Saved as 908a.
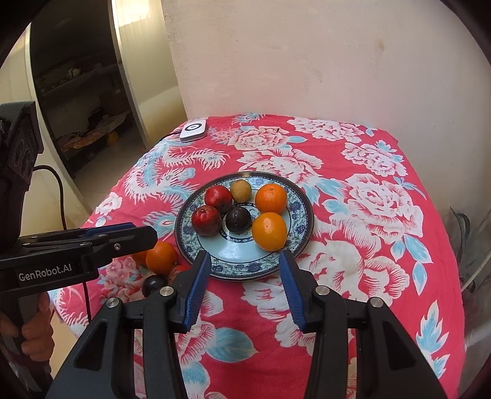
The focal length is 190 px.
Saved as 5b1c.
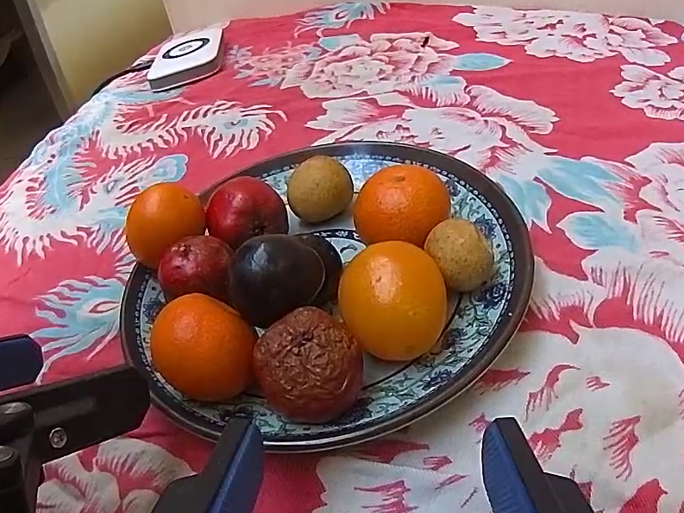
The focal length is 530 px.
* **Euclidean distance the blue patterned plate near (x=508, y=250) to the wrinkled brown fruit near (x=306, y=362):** 8.4cm.
